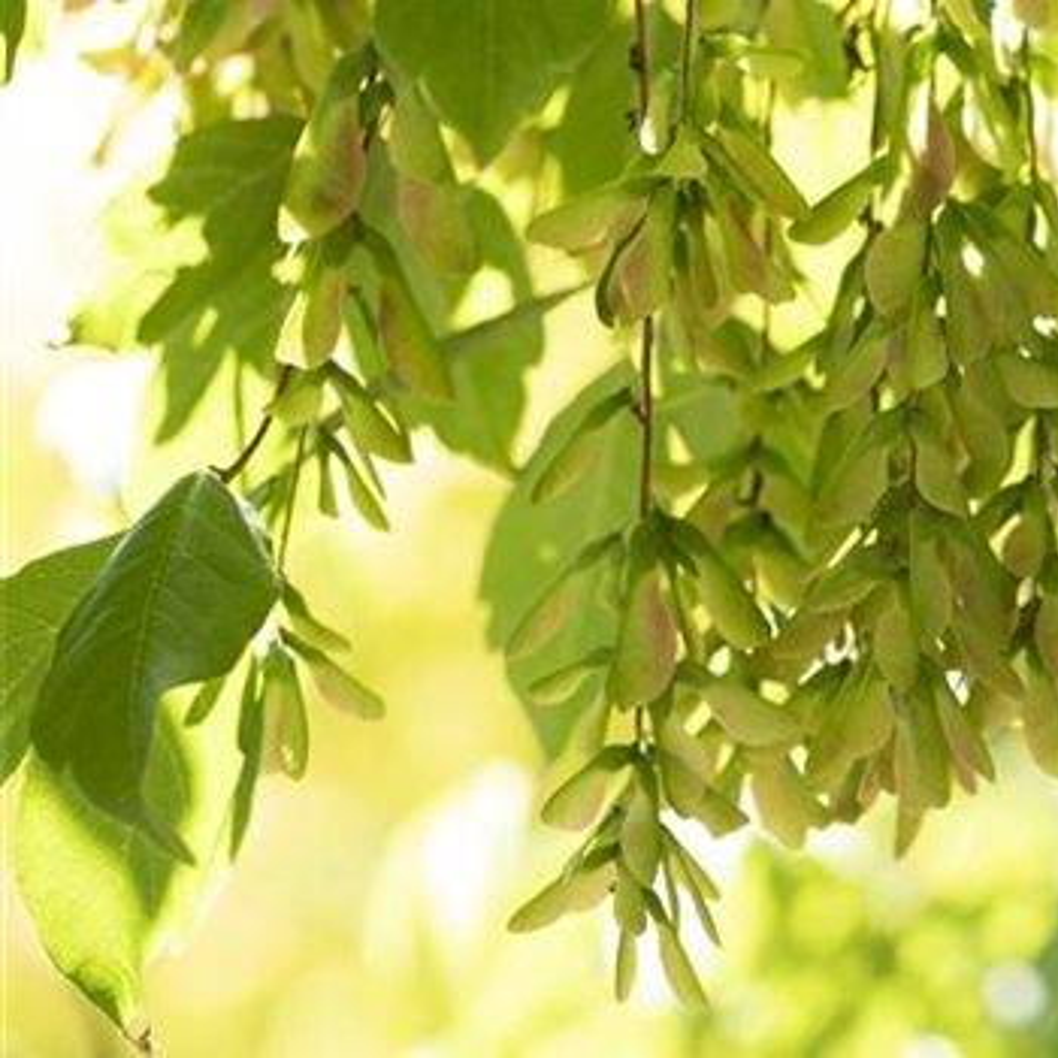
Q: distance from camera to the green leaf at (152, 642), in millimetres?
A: approximately 755 millimetres
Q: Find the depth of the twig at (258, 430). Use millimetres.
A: approximately 910 millimetres
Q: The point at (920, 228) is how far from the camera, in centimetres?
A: approximately 84.0 centimetres
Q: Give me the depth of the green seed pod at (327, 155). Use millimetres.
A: approximately 839 millimetres
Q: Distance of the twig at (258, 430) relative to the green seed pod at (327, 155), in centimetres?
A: approximately 9.0 centimetres
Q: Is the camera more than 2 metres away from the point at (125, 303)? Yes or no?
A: no
